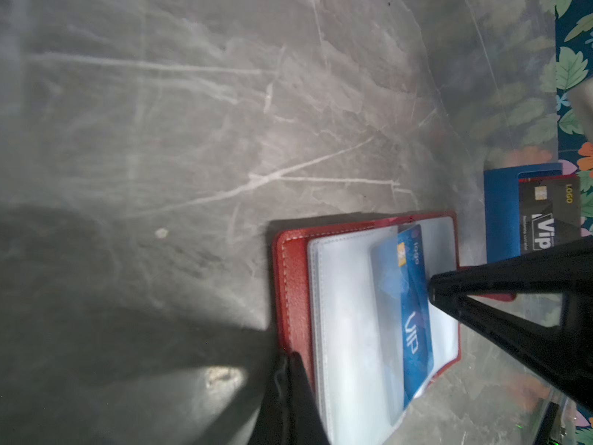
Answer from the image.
1. In which direction and by how much should the end effector translate sideways to align with the dark credit card, in centimeters? Roughly is fine. Write numbers in words.
right by twenty-two centimetres
2. Quick check: fingertips to the dark credit card, along the approach axis, how far, in centimeters? Roughly is fine. Write numbers in words.
fourteen centimetres
